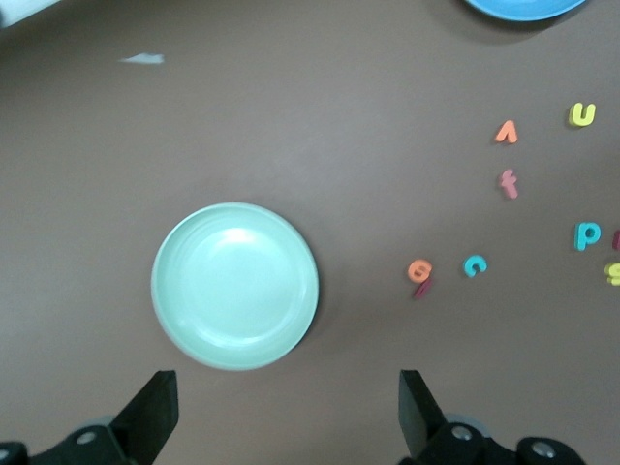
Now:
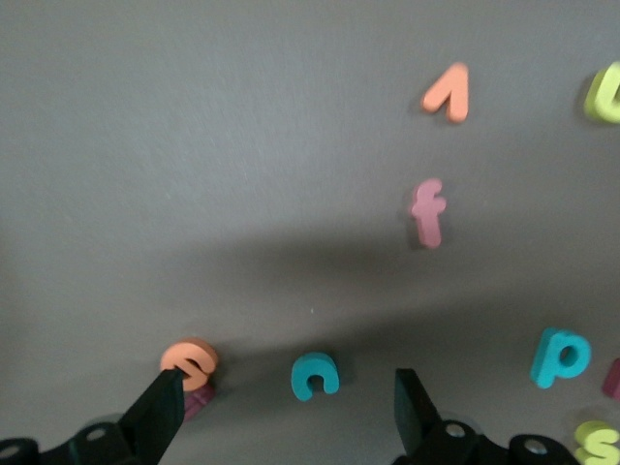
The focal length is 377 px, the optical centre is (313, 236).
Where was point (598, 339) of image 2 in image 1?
[603, 223]
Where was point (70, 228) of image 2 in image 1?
[360, 223]
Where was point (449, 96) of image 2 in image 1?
[507, 134]
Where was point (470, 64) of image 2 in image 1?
[514, 119]
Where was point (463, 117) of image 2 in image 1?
[515, 140]
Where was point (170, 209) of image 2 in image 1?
[399, 207]
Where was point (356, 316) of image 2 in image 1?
[487, 235]
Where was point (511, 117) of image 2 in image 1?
[537, 135]
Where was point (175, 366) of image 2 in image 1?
[414, 271]
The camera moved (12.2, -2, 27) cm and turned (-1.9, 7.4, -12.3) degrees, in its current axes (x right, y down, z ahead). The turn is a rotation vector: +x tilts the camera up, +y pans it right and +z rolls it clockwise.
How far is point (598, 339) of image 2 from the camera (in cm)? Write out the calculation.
In image 1: (603, 223)
Lens distortion: small
Without the rotation = (603, 223) rotated by (1.9, -7.4, 12.3) degrees = (530, 264)
Shift in y = 264 - 339 = -75 px
Pixels from centre = 264 - 236 = 28 px
Depth = (focal length × move down - pixels from centre × move ahead) / shift = (377 × (-2) - 28 × 27) / (-75) = (-754 - 756) / (-75) = -1510 / (-75) = 20.1 cm
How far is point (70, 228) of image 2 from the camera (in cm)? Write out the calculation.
In image 1: (360, 223)
Lens distortion: small
Without the rotation = (360, 223) rotated by (1.9, -7.4, 12.3) degrees = (314, 216)
Shift in x = 314 - 70 = 244 px
Pixels from centre = 314 - 313 = 1 px
Depth = (focal length × move right - pixels from centre × move ahead) / shift = (377 × 12.2 - 1 × 27) / 244 = (4599.4 - 27) / 244 = 4572.4 / 244 = 18.7 cm
